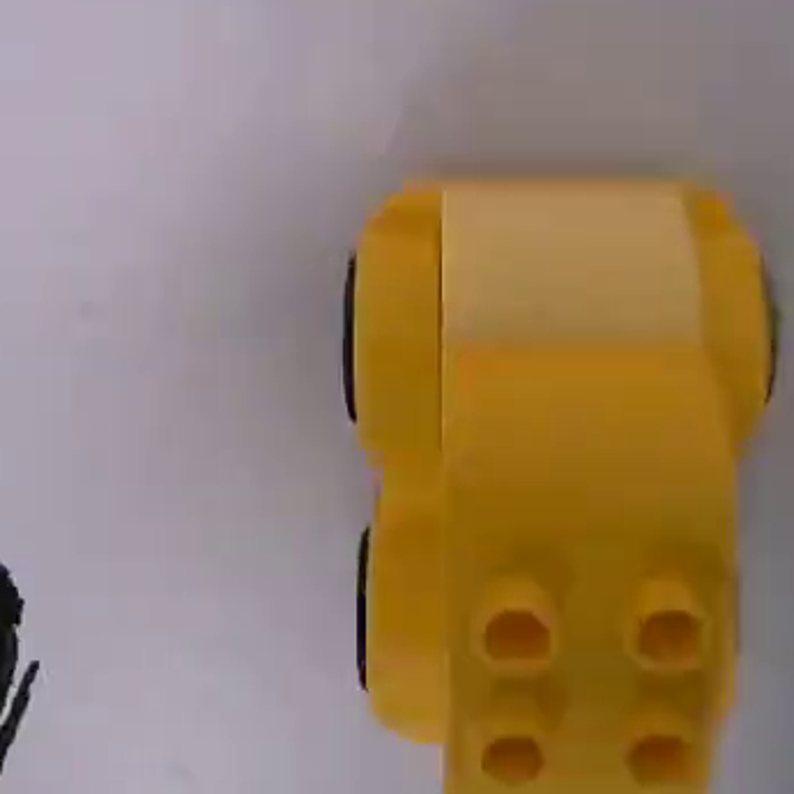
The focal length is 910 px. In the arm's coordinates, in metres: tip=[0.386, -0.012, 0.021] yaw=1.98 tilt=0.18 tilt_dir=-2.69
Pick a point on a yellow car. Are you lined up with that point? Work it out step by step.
Yellow car: pixel (578, 429)
Going straight down, the gripper lands at: (449, 606)
Offset right in the picture: about 0.014 m
Offset up in the picture: about 0.017 m
Picture right, in the arm's axes = (cos(yaw), sin(yaw)) = (cos(1.98), sin(1.98)) = (-0.398, 0.917)
Picture up, in the arm's axes = (-sin(yaw), cos(yaw)) = (-0.917, -0.398)
Move = offset right * picture right + offset up * picture up = 0.014 * (-0.398, 0.917) + 0.017 * (-0.917, -0.398) = (-0.021, 0.006) m
New position = tip + move = (0.386, -0.012) + (-0.021, 0.006) = (0.365, -0.006) m
Distance to move = sqrt((-0.021)^2 + 0.006^2) = 0.022 m
Lined up (within 0.02 m)? 0.022 >= 0.02, so no
